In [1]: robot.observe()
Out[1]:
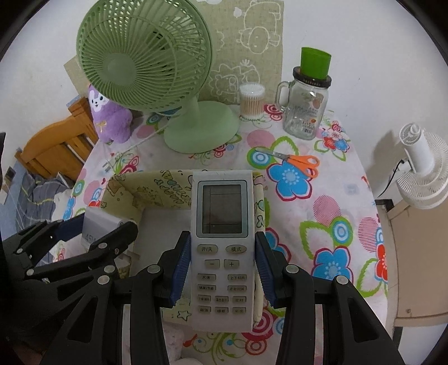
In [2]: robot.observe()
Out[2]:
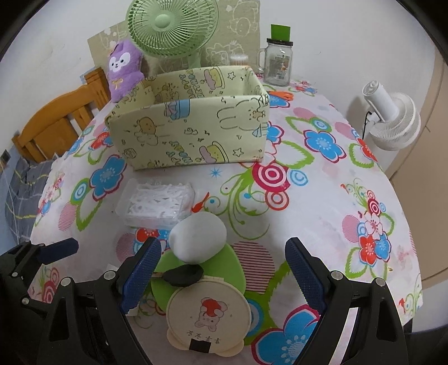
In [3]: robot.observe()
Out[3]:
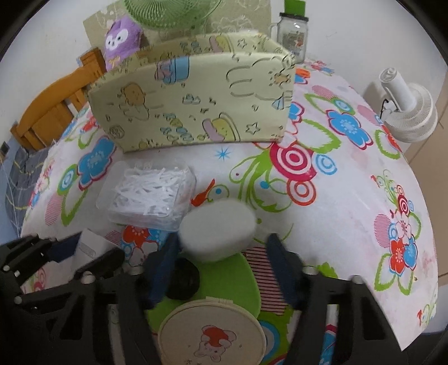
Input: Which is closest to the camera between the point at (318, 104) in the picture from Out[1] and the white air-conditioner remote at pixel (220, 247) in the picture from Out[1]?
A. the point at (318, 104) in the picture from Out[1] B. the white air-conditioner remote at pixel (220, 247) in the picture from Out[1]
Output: B
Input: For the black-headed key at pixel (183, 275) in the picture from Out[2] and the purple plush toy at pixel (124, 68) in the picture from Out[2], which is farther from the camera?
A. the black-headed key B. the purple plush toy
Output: B
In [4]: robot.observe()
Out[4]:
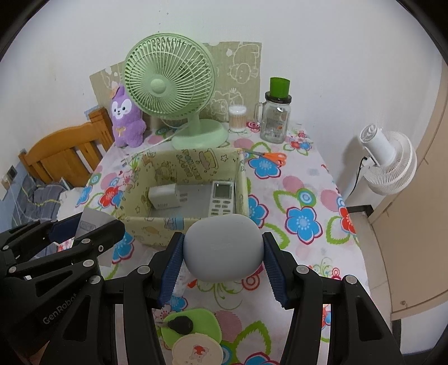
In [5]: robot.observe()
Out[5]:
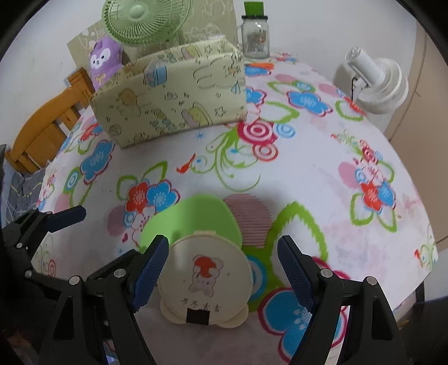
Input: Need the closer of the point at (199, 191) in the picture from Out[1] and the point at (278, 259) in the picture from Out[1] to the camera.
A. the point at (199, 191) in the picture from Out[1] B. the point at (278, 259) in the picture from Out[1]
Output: B
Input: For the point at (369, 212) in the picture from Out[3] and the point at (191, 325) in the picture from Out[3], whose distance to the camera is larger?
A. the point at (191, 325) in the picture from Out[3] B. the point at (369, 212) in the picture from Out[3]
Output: B
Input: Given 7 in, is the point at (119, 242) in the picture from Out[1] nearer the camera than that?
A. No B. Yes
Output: B
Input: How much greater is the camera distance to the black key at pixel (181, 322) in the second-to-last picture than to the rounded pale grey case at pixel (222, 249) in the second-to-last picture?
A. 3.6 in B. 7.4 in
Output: A
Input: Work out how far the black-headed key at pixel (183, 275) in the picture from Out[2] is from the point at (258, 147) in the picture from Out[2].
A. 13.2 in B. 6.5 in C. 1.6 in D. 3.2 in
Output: B
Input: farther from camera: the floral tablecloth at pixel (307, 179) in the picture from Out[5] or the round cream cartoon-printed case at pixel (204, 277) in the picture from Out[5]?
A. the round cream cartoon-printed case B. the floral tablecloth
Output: B
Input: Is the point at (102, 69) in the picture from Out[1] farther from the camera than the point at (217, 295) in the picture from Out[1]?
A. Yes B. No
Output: A
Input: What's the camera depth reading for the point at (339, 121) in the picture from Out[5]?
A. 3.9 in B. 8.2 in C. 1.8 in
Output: B
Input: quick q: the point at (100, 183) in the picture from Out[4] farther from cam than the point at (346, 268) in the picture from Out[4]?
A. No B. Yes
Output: B
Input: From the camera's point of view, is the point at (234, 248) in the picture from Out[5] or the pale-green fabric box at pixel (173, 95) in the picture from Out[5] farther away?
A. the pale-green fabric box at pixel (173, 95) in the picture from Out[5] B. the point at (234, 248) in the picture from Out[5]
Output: A
